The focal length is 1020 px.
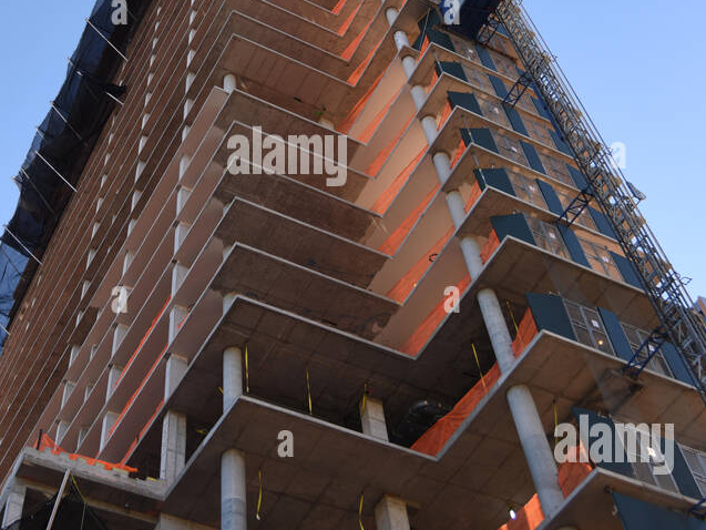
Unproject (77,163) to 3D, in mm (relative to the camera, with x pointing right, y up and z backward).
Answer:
(-15538, 5700, -56189)

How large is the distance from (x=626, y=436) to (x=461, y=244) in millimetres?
6023

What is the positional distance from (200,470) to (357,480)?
3251 millimetres

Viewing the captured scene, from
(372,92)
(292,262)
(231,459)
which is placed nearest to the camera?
(231,459)

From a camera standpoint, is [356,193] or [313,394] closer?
[313,394]

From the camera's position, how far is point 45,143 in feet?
183

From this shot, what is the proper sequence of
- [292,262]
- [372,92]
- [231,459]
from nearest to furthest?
1. [231,459]
2. [292,262]
3. [372,92]

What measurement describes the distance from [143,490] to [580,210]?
12.5 meters

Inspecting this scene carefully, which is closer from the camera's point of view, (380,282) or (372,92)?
(380,282)

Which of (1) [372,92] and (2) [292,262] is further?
(1) [372,92]

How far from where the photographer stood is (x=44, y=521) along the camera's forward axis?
18.5 metres

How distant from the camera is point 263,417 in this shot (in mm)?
20300

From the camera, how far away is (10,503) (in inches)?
804

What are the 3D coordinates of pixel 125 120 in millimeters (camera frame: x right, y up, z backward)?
(-10510, 6687, -46205)

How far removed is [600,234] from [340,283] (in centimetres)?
658

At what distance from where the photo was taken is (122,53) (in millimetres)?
54908

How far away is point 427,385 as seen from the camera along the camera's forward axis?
23.7 m

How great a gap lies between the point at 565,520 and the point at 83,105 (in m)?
44.0

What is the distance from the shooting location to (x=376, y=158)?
3071 centimetres

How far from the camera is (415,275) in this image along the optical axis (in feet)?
87.9

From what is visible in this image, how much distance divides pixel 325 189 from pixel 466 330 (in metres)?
8.31

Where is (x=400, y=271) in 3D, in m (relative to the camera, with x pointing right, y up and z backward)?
(1.24, -0.15, -26.91)

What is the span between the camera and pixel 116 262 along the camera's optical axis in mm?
35799
